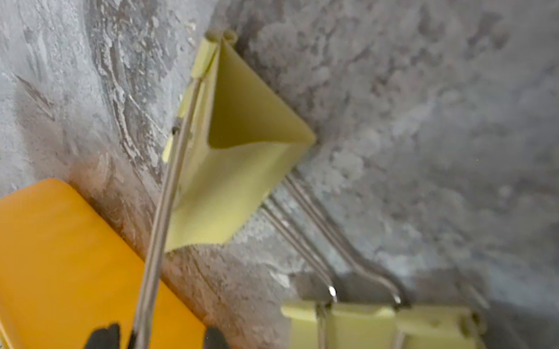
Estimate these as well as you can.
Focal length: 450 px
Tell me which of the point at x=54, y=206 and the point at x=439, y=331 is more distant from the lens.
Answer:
The point at x=54, y=206.
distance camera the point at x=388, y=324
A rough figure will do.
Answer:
113 millimetres or so.
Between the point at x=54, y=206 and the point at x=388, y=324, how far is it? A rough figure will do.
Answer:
That's roughly 178 millimetres.
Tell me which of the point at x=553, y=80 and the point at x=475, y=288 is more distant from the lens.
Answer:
The point at x=475, y=288 is further.
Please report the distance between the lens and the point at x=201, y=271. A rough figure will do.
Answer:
Close to 177 millimetres.
